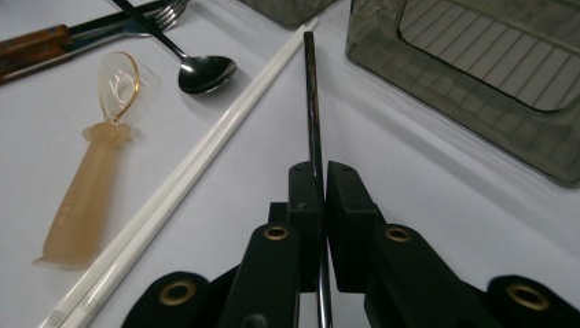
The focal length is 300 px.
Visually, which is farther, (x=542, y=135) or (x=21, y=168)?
(x=21, y=168)

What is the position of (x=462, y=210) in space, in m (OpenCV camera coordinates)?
(0.086, 0.023, 0.148)

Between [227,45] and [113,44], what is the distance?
86 mm

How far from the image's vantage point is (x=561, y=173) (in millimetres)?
147

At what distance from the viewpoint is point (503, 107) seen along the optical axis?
0.475 ft

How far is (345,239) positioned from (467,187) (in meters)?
0.111

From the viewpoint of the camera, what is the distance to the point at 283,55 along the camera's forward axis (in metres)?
0.201

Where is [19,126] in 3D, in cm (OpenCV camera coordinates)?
(-16.7, -2.3, 18.3)

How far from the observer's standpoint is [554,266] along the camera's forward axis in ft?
0.438

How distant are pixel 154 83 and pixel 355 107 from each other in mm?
131

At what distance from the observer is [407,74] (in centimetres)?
17.1

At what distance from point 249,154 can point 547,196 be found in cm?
15.4

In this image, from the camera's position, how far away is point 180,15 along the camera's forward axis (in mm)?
230

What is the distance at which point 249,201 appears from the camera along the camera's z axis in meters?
0.152

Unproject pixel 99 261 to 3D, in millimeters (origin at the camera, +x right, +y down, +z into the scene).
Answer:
(-90, 46, 141)

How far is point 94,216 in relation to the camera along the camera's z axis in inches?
5.68

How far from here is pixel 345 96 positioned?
184 mm

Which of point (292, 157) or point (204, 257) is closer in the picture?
point (204, 257)

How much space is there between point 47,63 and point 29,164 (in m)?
0.078

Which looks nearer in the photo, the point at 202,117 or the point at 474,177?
the point at 474,177

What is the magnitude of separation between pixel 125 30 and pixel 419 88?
0.683 feet
